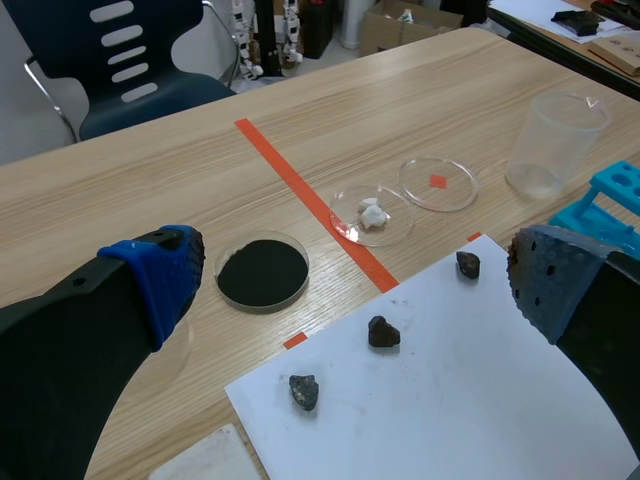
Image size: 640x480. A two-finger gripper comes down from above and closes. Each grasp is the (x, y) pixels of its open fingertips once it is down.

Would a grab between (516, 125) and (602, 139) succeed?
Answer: Yes

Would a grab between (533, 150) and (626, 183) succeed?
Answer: No

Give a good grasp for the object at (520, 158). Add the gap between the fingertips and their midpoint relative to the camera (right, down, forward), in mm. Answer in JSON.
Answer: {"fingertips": [[516, 117], [602, 147]], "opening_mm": 90, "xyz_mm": [252, -125, 420]}

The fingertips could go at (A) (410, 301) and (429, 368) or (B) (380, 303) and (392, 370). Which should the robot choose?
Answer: B

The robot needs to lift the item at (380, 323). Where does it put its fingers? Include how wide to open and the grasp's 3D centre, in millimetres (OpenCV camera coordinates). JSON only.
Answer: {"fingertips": [[355, 326], [411, 344]], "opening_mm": 48, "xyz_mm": [50, 74, 328]}

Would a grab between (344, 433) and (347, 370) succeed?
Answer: No

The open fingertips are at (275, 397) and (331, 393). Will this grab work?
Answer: Yes

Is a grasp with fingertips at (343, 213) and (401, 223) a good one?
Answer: Yes

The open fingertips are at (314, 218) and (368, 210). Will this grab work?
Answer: No

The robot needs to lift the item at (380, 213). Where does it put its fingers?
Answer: [[349, 218], [392, 213]]

